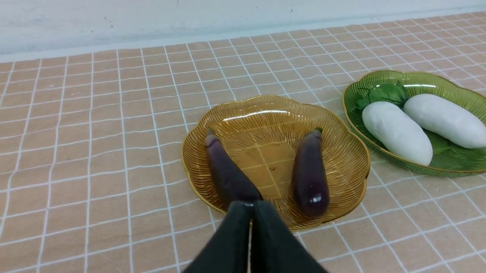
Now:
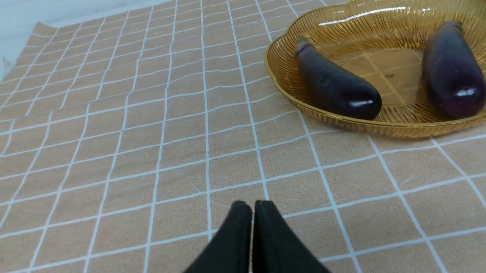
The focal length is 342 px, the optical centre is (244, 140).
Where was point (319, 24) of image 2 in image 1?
[224, 118]
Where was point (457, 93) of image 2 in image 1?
[311, 199]
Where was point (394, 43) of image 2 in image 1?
[278, 137]
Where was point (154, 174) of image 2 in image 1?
[83, 258]
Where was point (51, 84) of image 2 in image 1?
out of view
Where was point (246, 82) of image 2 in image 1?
[163, 163]
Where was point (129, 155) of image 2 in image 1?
[57, 238]
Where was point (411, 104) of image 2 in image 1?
[284, 196]
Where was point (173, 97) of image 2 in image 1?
[96, 175]
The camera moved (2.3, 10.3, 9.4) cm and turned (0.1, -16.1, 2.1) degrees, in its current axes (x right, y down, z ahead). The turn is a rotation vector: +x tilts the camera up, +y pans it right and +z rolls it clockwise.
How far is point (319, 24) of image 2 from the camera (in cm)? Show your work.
Match in image 1: (224, 118)
Lens distortion: small
Corrected for the turn = (224, 118) rotated by (-0.1, 16.1, -2.1) degrees = (321, 117)
Shift in y = 117 − 24 = 93 px
Pixels from centre = 117 − 140 = -23 px
Depth = (focal length × move down − pixels from centre × move ahead) ÷ shift = (342 × 10.3 − (-23) × 9.4) ÷ 93 = (3522.6 − (-216.2)) ÷ 93 = 3738.8 ÷ 93 = 40.2 cm
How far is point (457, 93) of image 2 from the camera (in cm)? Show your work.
Match in image 1: (311, 199)
Lens distortion: small
Corrected for the turn = (311, 199) rotated by (-0.1, 16.1, -2.1) degrees = (422, 201)
Shift in y = 201 − 93 = 108 px
Pixels from centre = 201 − 140 = 61 px
Depth = (focal length × move down − pixels from centre × move ahead) ÷ shift = (342 × 10.3 − 61 × 9.4) ÷ 108 = (3522.6 − 573.4) ÷ 108 = 2949.2 ÷ 108 = 27.3 cm
